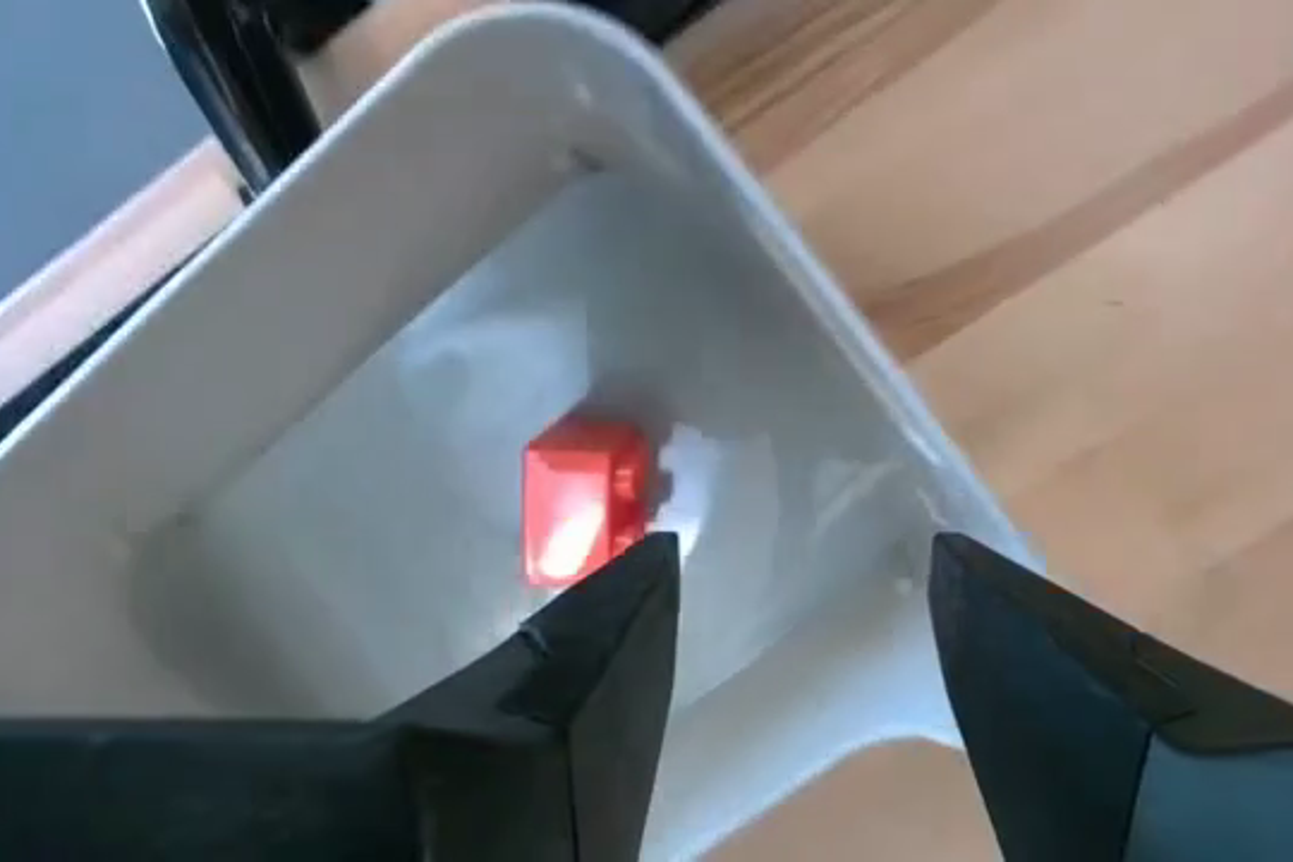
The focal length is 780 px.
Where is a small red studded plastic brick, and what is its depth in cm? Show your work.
Position in the image: (587, 463)
Edges: (522, 499), (644, 507)
Span in pixels = sqrt((644 - 522)^2 + (507 - 499)^2) = 122 px
Actual span ≈ 2.8 cm
Depth = focal length * actual span / span in pixels = 780 * 2.8 / 122 = 17.9 cm
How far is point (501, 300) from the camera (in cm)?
19.2
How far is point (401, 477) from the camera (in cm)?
20.3
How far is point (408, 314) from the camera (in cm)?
19.1
